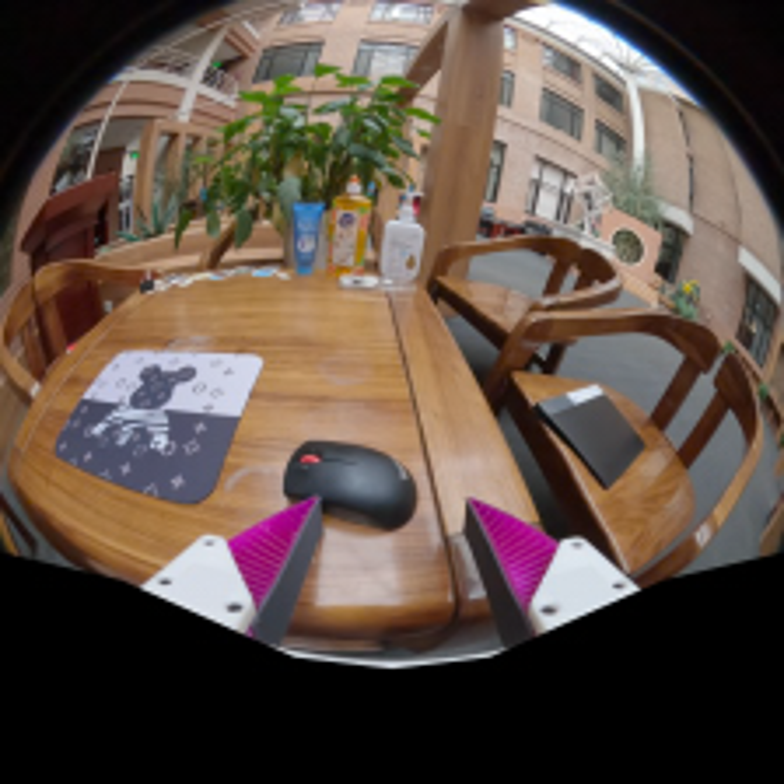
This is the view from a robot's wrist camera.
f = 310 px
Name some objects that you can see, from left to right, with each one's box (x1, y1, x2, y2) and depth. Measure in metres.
1. bear print mouse pad: [56, 350, 262, 504], 0.231 m
2. black computer mouse: [284, 441, 416, 528], 0.198 m
3. blue tube: [294, 203, 326, 276], 0.543 m
4. yellow liquid bottle: [326, 175, 371, 276], 0.568 m
5. white pump bottle: [382, 192, 424, 284], 0.587 m
6. wooden chair: [427, 234, 623, 371], 1.030 m
7. black notebook: [536, 385, 644, 486], 0.576 m

